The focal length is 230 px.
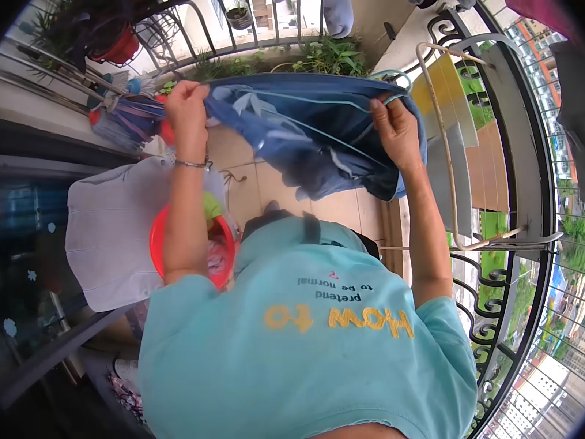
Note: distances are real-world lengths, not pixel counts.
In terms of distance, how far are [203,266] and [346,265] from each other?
0.757 ft

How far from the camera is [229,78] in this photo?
12.35 inches

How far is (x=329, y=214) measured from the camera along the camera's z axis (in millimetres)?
1445

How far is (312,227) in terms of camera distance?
42.6 cm

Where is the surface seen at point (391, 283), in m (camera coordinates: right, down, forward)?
(0.130, 0.084, 0.267)

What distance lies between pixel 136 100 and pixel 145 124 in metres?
0.133

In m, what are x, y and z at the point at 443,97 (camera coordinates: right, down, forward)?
(0.347, -0.285, 0.374)

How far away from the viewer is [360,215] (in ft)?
4.765

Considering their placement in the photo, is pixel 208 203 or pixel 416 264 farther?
pixel 208 203

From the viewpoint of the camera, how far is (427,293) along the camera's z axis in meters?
0.319

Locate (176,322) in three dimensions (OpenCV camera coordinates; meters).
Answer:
(-0.124, 0.110, 0.200)

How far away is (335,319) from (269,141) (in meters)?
0.288

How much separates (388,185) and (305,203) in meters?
1.021

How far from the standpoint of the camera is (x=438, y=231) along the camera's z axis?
319mm

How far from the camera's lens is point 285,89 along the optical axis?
0.327m

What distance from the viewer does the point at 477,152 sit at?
375 mm

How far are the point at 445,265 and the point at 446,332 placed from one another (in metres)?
0.152

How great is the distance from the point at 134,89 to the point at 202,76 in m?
0.395

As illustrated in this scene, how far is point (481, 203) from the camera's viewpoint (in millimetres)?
386
